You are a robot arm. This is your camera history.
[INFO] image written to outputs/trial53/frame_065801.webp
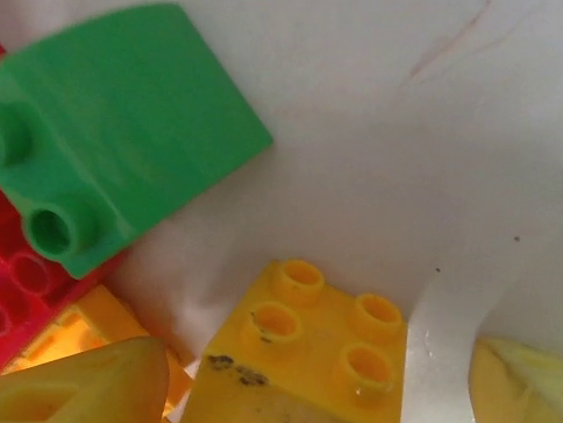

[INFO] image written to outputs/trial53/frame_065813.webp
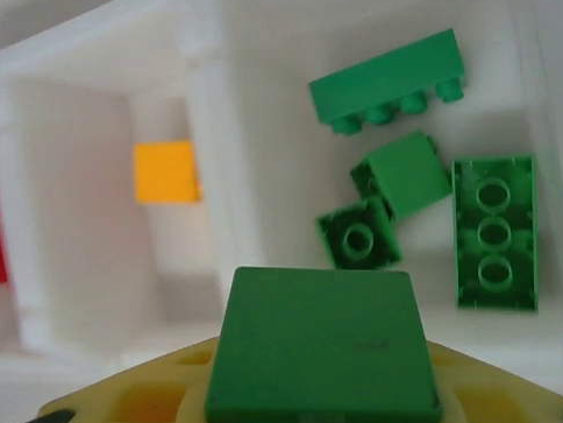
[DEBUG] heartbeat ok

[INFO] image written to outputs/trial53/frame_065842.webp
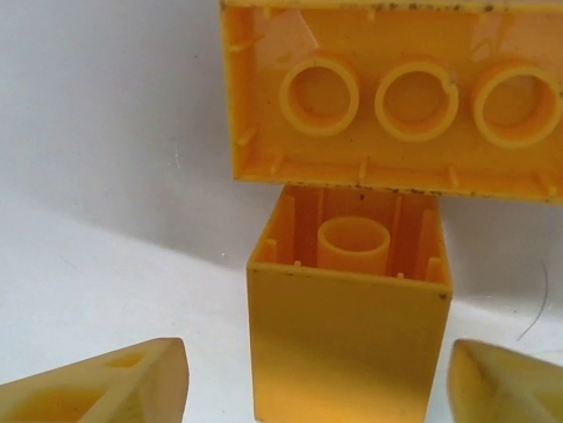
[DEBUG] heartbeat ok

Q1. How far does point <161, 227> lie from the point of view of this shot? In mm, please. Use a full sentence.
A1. Point <161, 227> is at a depth of 109 millimeters.

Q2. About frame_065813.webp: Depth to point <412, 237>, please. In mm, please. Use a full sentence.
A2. The range from the camera to point <412, 237> is 212 millimeters.

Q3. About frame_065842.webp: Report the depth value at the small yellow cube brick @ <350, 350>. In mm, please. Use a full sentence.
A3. Looking through the camera, the small yellow cube brick @ <350, 350> is about 76 millimeters away.

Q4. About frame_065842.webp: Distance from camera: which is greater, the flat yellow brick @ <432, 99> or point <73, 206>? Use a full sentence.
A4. Of the pair the flat yellow brick @ <432, 99> and point <73, 206>, the one farther out is point <73, 206>.

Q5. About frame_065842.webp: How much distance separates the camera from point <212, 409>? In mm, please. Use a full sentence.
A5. The camera sees point <212, 409> at a depth of 139 millimeters.

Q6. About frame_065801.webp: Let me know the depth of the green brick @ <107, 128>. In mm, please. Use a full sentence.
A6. Along the camera's viewing axis, the green brick @ <107, 128> is 67 millimeters out.

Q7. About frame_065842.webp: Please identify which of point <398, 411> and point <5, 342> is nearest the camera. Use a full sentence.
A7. Looking at point <398, 411> and point <5, 342>, what sits nearer the lens is point <398, 411>.

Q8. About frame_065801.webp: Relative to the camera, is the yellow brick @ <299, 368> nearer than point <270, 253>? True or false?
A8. true

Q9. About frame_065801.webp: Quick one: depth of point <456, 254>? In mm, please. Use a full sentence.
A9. Looking through the camera, point <456, 254> is about 84 millimeters away.

